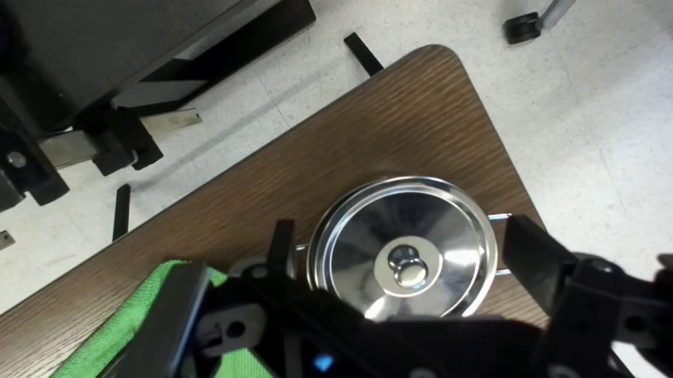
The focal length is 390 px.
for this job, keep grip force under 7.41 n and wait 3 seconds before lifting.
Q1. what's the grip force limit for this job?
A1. under 7.41 n

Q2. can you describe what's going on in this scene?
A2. a shiny metal pot with its lid on sits on a brown wood-look table, with a green cloth nearby. black gripper parts reach in from the bottom of the view. there's a pale floor around the table and some dark equipment at the upper left.

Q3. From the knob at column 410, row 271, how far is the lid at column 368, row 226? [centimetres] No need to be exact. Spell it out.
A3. Three centimetres

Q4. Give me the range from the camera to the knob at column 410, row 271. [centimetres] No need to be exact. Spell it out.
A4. Twenty-one centimetres

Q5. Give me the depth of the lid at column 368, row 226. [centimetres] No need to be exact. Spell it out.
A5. Twenty-one centimetres

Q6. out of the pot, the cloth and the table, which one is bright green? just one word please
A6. cloth

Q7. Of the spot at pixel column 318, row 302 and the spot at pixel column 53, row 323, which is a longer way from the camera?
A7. The spot at pixel column 53, row 323

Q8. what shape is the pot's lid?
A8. it's round.

